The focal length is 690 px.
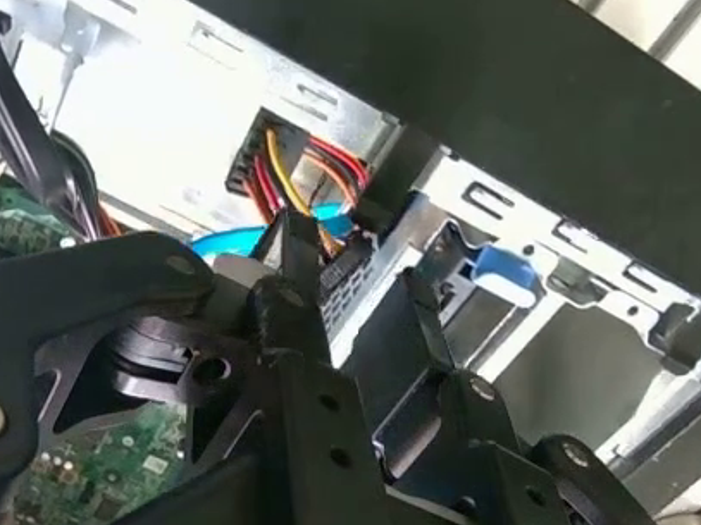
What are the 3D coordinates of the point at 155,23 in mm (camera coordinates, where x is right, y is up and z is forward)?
(-40, 49, 140)

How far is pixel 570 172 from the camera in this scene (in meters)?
0.152

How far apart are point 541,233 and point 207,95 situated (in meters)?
0.201

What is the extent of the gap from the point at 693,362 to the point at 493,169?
3.21 inches

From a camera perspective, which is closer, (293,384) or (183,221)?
(293,384)

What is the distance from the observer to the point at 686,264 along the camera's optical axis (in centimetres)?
16.4

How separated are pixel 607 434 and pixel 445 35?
12.8cm

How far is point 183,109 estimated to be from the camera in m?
0.320

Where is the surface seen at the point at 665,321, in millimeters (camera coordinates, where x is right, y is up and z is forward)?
(84, -16, 187)

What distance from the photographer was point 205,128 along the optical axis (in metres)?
0.325

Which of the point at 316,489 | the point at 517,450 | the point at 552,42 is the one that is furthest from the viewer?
the point at 552,42

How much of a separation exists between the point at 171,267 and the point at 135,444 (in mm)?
325

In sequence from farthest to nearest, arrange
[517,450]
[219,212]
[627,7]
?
1. [219,212]
2. [627,7]
3. [517,450]

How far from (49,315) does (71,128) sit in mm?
268

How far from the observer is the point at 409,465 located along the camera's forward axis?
11.8cm

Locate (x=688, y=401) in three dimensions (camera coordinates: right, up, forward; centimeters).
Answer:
(9.2, -3.9, 19.1)

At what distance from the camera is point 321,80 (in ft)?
0.474

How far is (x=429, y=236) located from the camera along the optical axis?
0.631ft

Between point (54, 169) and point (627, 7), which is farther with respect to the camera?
point (627, 7)

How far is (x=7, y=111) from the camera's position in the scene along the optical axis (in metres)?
0.190

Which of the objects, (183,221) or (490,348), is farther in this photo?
(183,221)

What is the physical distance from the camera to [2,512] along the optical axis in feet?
0.209
